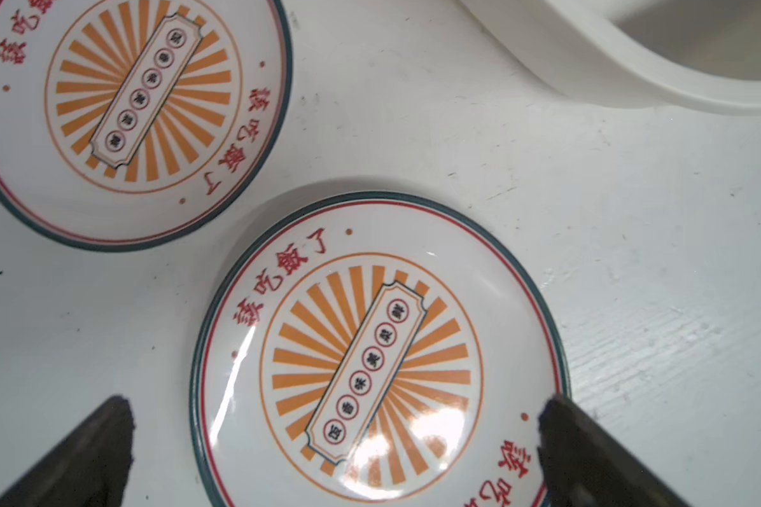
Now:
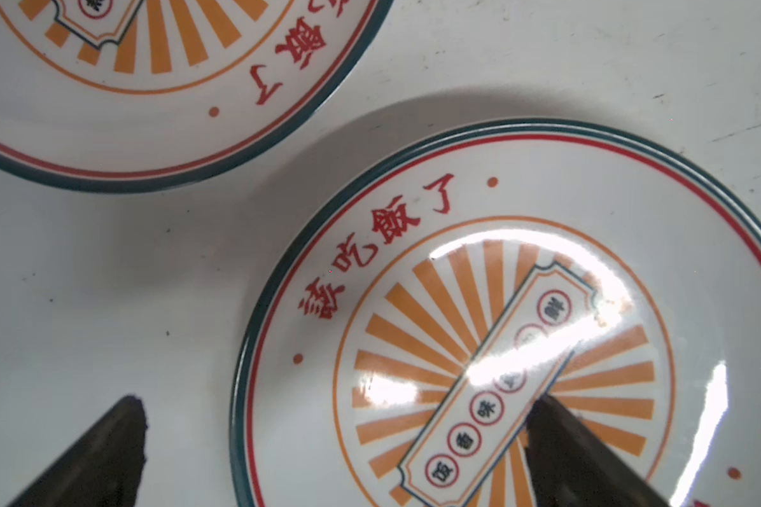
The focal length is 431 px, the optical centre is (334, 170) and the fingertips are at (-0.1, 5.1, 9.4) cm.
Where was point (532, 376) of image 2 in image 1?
[388, 358]
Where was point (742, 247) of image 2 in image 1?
[504, 267]
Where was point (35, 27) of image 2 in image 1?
[79, 158]
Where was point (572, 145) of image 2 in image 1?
[394, 207]
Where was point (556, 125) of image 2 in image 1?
[383, 195]
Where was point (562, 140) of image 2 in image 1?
[388, 204]
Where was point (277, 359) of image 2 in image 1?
[220, 356]
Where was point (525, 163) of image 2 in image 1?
[367, 219]
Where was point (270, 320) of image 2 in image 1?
[214, 329]
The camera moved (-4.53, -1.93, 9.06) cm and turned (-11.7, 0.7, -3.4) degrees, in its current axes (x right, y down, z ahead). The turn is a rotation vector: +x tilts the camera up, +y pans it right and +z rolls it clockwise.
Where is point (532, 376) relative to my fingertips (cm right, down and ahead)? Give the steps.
Same point in image 1: (388, 358)
Lens distortion: small
With the camera's turn undone = (388, 358) rotated by (11.7, -0.7, 3.4) degrees = (371, 263)
Shift in x = 371 - 532 = -161 px
Pixels from centre = 371 - 334 = 37 px
Depth = (focal length * move right - pixels from centre * move ahead) / shift = (431 * (-4.53) - 37 * 9.06) / (-161) = (-1952.43 - 335.22) / (-161) = -2287.65 / (-161) = 14.2 cm
Right of the camera ≈ 6.5 cm
Down from the camera ≈ 6.4 cm
From the fingertips = (right, down, depth) - fingertips = (6.5, 6.4, 14.2) - (-0.1, 5.1, 9.4) = (6.6, 1.3, 4.8) cm
Would closing now pinch that exact spot? no
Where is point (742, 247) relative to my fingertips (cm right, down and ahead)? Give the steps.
Same point in image 1: (504, 267)
Lens distortion: small
With the camera's turn undone = (504, 267) rotated by (11.7, -0.7, 3.4) degrees = (490, 187)
Shift in x = 490 - 742 = -252 px
Pixels from centre = 490 - 334 = 156 px
Depth = (focal length * move right - pixels from centre * move ahead) / shift = (431 * (-4.53) - 156 * 9.06) / (-252) = (-1952.43 - 1413.36) / (-252) = -3365.79 / (-252) = 13.4 cm
Right of the camera = (x - centre x) * depth / focal length = (742 - 334) * 13.4 / 431 = 12.7 cm
Down from the camera = (y - centre y) * depth / focal length = (247 - 170) * 13.4 / 431 = 2.4 cm
From the fingertips = (right, down, depth) - fingertips = (12.7, 2.4, 13.4) - (-0.1, 5.1, 9.4) = (12.8, -2.7, 4.0) cm
Would closing now pinch that exact spot? no
